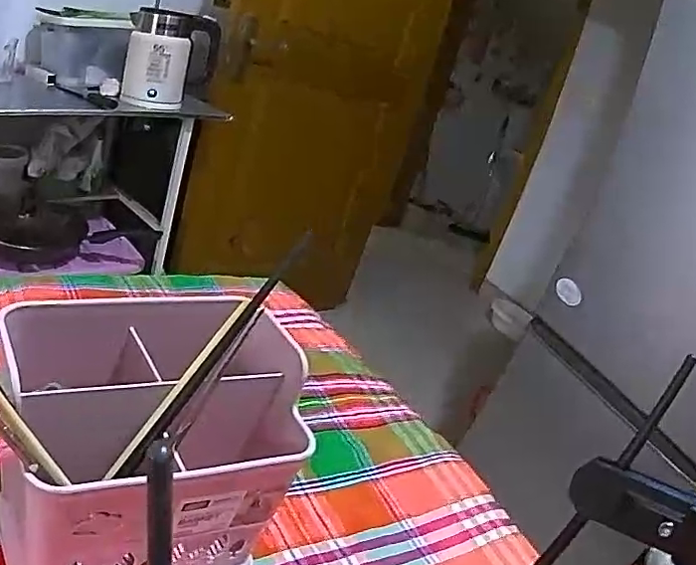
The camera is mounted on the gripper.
Find the difference in distance from the camera, the surface at <356, 246> versus the black chopstick at pixel <157, 537>. I need it in m. Round it.
2.2 m
What's the depth to the surface at <282, 470>? I need it in m. Round it.
0.3 m
Using depth, how far is the black chopstick at pixel <157, 537> from the surface at <80, 179>? I need it in m. Round it.
1.7 m
